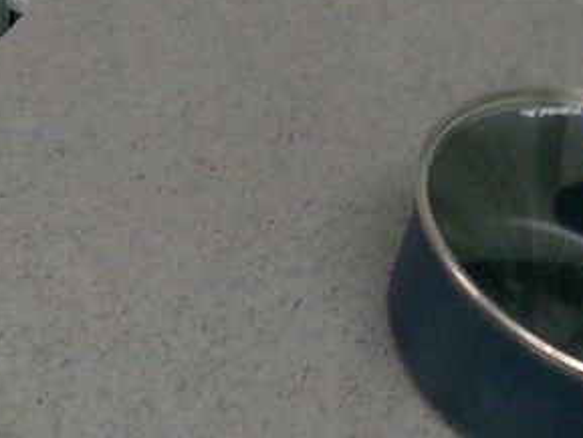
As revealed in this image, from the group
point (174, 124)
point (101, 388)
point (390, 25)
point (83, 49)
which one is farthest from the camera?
point (390, 25)

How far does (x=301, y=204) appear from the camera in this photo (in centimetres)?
46.3

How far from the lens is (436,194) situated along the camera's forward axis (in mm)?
360

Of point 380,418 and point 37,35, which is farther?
point 37,35

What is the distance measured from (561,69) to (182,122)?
28.2 cm

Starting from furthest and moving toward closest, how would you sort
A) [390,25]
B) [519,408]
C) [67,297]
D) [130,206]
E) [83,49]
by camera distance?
[390,25] > [83,49] > [130,206] > [67,297] > [519,408]

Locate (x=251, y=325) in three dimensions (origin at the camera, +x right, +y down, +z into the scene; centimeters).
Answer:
(-2.0, 5.1, 40.0)

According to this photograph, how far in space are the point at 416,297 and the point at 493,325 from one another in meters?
0.05

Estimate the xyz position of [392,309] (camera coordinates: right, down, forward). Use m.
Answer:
(0.047, 0.042, 0.401)

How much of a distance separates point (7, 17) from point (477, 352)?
43.0 centimetres

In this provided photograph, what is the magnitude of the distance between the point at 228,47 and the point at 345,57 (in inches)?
3.26

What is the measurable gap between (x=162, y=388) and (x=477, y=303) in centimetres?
14.5

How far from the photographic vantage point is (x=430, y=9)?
2.056 feet

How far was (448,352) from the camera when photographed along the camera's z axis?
1.156 feet

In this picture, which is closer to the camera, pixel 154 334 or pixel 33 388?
pixel 33 388

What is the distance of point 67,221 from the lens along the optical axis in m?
0.43

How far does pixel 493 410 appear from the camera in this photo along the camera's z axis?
1.150ft

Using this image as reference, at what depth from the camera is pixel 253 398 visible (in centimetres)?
37.3

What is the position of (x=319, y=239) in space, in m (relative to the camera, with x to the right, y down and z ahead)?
(0.014, 0.010, 0.446)

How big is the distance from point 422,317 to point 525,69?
11.44 inches

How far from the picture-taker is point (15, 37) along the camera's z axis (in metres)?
0.53

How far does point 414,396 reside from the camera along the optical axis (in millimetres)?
388

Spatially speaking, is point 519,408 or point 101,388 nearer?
point 519,408
